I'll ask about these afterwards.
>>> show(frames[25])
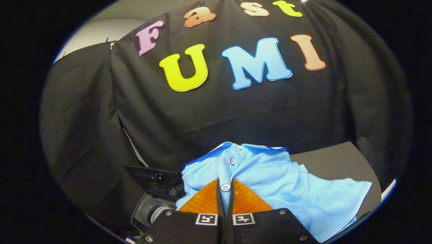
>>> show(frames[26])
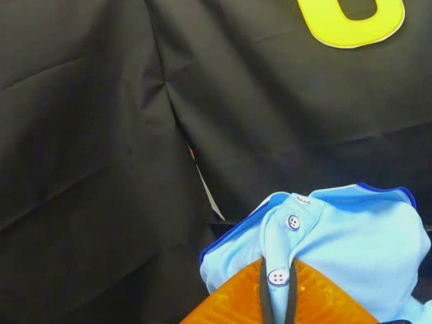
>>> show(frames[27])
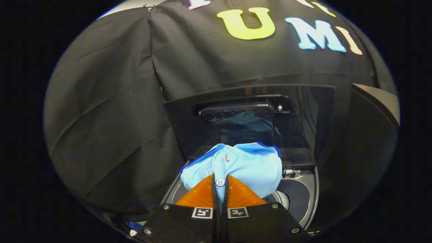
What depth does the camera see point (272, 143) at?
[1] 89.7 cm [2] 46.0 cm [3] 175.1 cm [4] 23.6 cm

[4]

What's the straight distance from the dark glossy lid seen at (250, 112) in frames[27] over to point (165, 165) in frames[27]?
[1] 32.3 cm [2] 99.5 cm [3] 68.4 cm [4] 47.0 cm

[3]

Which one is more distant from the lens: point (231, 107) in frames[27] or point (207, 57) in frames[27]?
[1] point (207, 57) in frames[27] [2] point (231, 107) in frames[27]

[1]

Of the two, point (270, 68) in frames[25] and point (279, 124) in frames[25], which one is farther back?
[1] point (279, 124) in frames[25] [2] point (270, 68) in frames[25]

[1]

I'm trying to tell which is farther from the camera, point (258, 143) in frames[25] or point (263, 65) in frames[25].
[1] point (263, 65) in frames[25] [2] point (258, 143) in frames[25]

[2]

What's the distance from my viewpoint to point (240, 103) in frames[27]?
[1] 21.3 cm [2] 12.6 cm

[1]

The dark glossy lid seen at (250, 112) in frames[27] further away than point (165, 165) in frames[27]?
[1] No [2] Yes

[1]

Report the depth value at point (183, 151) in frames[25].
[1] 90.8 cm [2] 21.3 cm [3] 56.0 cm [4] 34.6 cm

[1]

